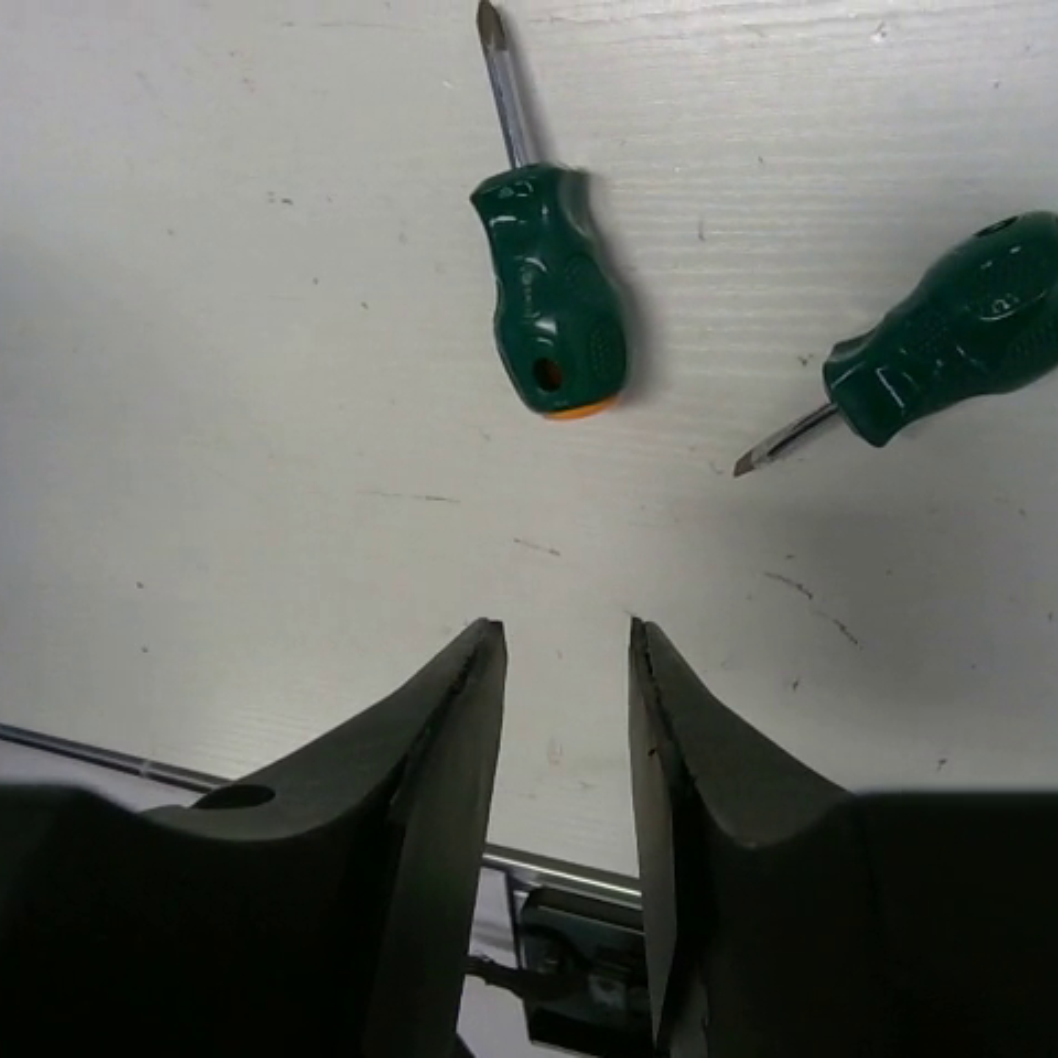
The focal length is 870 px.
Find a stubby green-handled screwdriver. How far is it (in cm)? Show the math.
Position in the image: (560, 331)
Edge pixels: (514, 66), (575, 416)
Span in pixels = √((575 - 514)² + (416 - 66)²) = 355 px
Actual span ≈ 8.7 cm
Distance = focal length · actual span / span in pixels = 870 · 8.7 / 355 = 21.3 cm
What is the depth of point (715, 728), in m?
0.10
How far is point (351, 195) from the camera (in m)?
0.24
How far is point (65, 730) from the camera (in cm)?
41.3
